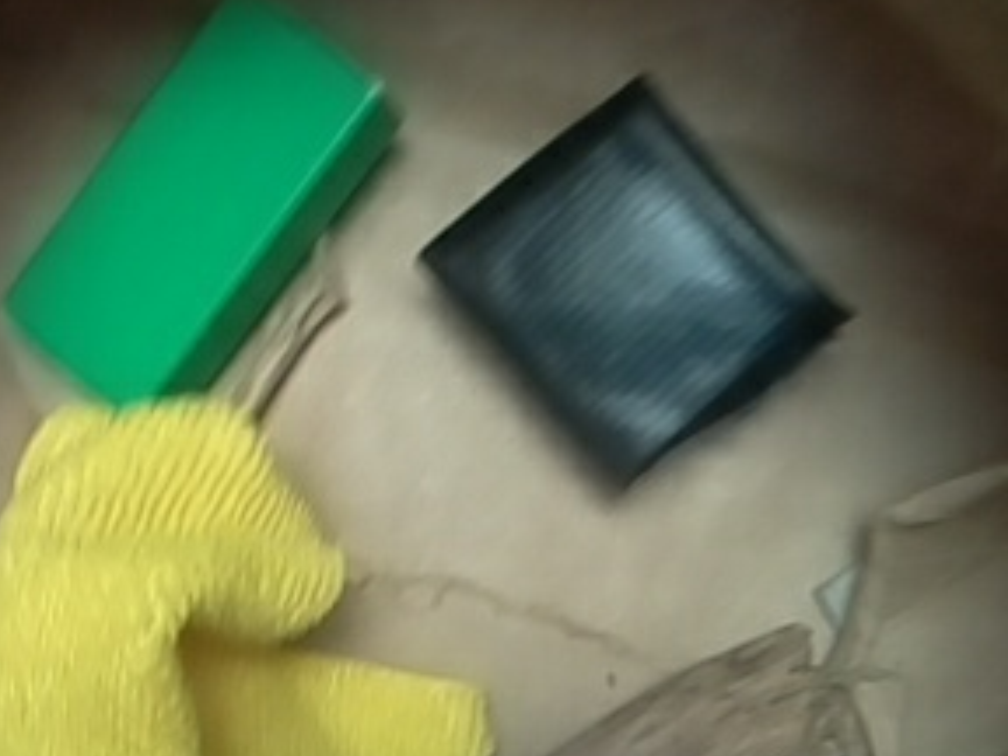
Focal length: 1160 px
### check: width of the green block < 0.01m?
no

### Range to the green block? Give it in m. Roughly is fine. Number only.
0.17

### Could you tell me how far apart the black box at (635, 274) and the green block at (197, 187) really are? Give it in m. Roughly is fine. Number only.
0.07

